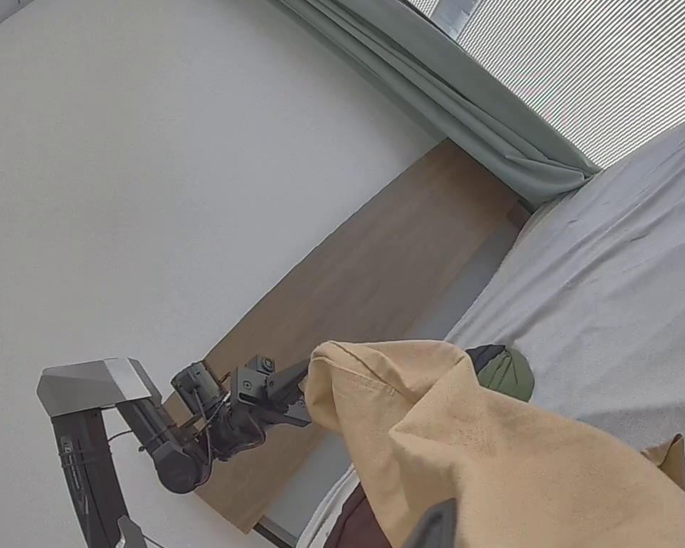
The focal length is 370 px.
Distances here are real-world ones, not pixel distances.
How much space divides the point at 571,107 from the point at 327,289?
101.5 cm

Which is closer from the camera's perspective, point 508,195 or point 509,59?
point 509,59

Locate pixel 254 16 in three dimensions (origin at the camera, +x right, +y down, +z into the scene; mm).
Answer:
(-457, -1143, 1546)

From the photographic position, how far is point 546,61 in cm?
101.2

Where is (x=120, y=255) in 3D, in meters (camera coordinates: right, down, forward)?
(-0.695, -0.067, 1.135)

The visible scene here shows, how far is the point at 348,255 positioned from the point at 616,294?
0.847m

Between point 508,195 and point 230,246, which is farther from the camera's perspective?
point 508,195

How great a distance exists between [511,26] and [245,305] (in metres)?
1.231

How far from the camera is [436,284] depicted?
1.208 meters

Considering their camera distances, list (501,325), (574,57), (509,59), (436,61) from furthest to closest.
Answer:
(436,61)
(509,59)
(574,57)
(501,325)

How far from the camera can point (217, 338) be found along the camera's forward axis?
1.096 m

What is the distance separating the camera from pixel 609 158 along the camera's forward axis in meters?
1.037

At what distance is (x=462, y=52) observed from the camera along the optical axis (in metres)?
1.138

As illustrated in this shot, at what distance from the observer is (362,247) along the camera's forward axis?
1215mm

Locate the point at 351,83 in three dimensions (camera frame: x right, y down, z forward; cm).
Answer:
(0.2, -79.9, 151.1)

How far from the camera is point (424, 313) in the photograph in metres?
1.169

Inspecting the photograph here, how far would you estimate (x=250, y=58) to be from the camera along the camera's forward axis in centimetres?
145.8

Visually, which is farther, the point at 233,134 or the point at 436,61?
the point at 233,134

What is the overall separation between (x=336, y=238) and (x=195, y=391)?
0.789m

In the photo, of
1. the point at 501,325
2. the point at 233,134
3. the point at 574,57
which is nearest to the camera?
the point at 501,325

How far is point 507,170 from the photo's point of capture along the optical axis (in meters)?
1.225

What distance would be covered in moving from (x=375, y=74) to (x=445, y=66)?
30.6cm

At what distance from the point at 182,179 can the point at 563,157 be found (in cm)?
130.1
